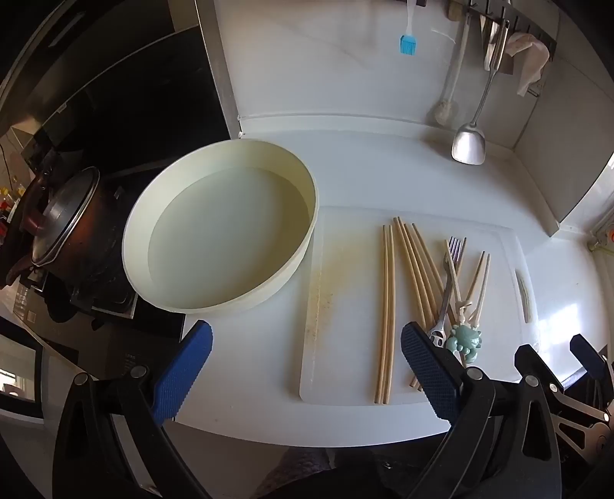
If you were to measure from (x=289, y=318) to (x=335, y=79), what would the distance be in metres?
0.458

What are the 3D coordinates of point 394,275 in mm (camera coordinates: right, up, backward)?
(115, -26, -295)

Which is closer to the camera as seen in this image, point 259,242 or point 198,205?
point 259,242

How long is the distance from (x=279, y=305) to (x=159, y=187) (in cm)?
28.8

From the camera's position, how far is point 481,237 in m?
0.321

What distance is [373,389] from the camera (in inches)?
9.16

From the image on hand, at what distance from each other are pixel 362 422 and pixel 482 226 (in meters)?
0.367

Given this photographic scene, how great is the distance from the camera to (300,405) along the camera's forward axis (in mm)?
234

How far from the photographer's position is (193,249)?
0.317 m

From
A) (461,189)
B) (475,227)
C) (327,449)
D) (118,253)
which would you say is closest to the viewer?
(327,449)

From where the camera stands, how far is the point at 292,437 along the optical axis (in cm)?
21.5

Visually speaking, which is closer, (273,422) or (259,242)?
(273,422)

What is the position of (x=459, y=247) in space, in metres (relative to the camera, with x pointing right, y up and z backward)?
(0.237, 0.014, -0.310)

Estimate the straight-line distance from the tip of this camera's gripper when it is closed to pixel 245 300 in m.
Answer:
0.118

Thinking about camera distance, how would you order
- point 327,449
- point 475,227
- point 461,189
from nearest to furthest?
1. point 327,449
2. point 475,227
3. point 461,189

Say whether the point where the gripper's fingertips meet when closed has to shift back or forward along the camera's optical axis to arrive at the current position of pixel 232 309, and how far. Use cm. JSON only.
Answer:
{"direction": "forward", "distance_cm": 11.8}

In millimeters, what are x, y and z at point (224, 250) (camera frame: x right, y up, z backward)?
(-115, 8, -315)

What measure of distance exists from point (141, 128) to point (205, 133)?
0.168 metres

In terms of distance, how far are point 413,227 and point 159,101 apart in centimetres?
53.3

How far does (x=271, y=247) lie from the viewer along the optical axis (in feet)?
1.029

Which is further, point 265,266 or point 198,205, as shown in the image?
point 198,205

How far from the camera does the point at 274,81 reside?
1.274ft

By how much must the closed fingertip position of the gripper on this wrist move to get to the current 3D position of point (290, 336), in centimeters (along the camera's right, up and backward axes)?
(-2.0, -6.2, -14.5)

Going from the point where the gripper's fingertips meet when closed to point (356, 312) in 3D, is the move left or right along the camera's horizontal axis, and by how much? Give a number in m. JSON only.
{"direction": "right", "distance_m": 0.061}

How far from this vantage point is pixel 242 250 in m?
0.314

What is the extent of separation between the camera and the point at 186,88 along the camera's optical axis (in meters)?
0.316

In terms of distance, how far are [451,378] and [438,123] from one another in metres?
0.563
